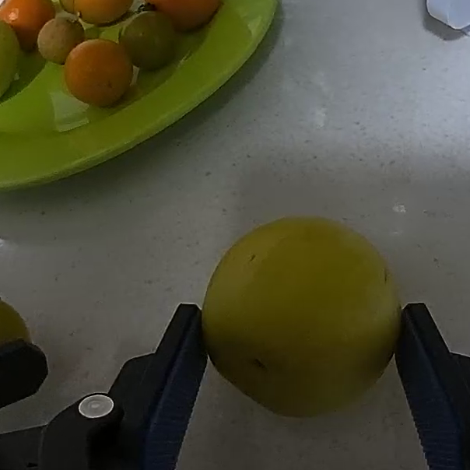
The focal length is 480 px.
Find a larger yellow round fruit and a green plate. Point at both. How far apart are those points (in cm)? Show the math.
Larger yellow round fruit: at (300, 304), depth ≈ 10.0 cm
Green plate: at (36, 136), depth ≈ 20.2 cm
Offset across the image ≈ 13.4 cm
Depth offset = 20.2 − 10.0 = 10.2 cm
Total distance = √(offset across the image² + depth offset²) = √(13.4² + 10.2²) = 16.8 cm
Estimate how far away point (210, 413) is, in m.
0.128
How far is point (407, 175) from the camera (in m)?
0.176
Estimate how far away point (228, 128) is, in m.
0.201
